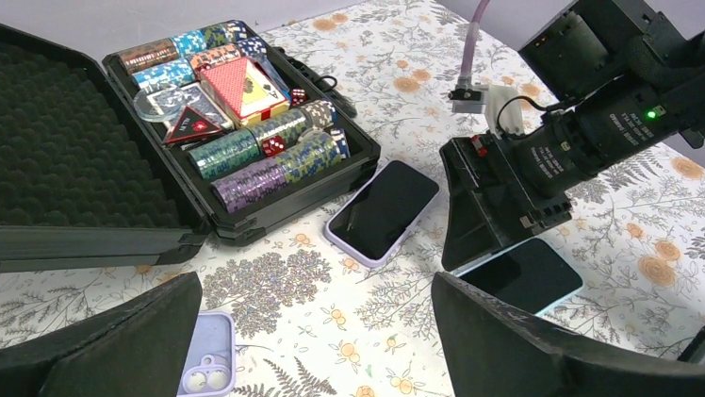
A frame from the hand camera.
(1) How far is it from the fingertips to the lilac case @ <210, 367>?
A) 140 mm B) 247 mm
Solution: B
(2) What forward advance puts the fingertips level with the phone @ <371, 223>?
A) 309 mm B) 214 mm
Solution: B
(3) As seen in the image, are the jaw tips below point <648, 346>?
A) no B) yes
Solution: A
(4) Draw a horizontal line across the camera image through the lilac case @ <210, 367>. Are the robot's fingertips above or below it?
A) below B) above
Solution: B
